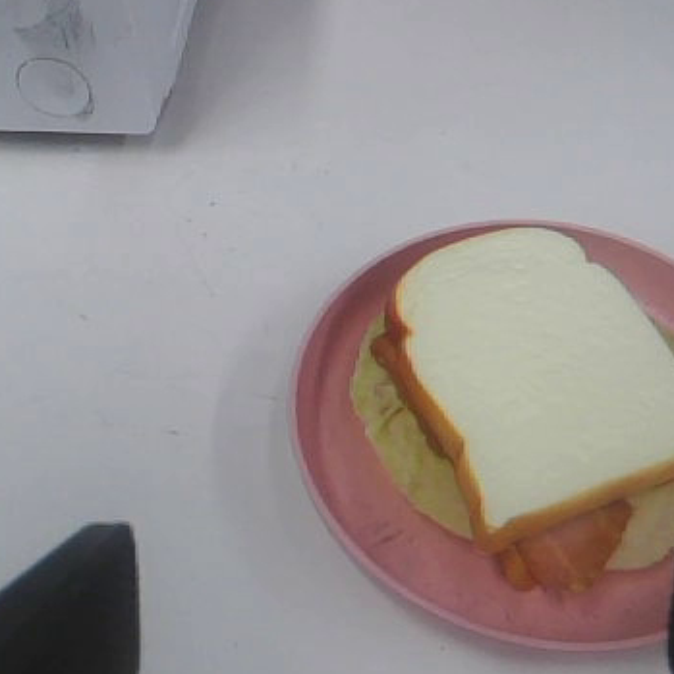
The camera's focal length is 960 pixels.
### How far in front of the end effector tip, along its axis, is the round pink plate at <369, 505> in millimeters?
238mm

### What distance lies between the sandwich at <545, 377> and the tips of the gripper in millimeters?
258mm

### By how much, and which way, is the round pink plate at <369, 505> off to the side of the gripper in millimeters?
left 10mm

